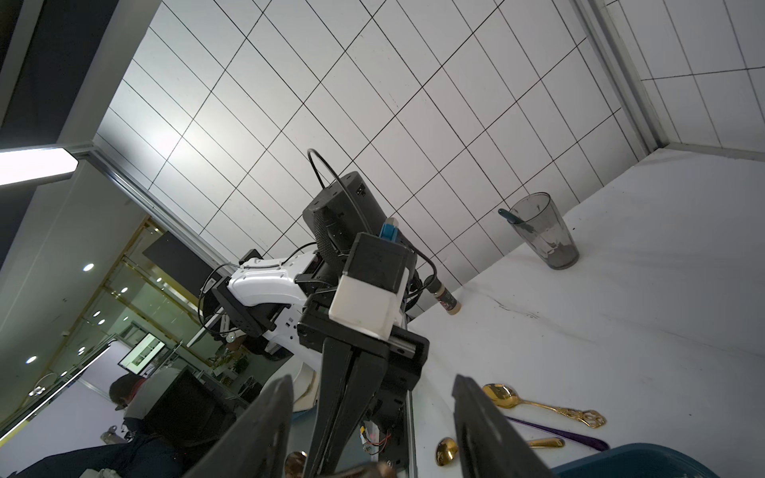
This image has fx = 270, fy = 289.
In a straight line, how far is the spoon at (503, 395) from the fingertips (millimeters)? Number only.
450
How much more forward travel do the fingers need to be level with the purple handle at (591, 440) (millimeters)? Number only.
135
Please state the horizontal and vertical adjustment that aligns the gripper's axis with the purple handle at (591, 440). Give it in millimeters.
275 to the right, 274 down
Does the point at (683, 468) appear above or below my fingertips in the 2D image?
below
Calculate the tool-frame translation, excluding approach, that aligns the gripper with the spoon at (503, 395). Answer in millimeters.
215 to the right, 324 down
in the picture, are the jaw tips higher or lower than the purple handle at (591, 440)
higher
